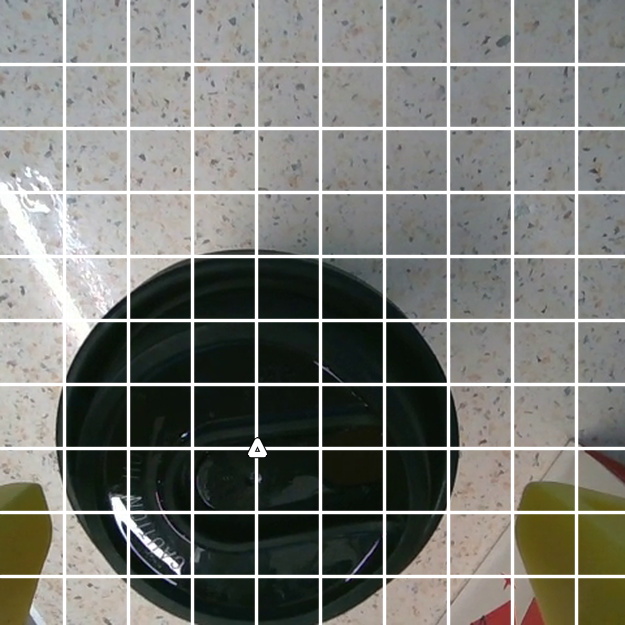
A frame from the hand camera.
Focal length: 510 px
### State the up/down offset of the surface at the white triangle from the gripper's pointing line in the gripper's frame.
up: 4 mm

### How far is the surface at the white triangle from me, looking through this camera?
about 101 mm

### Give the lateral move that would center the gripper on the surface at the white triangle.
left: 5 mm

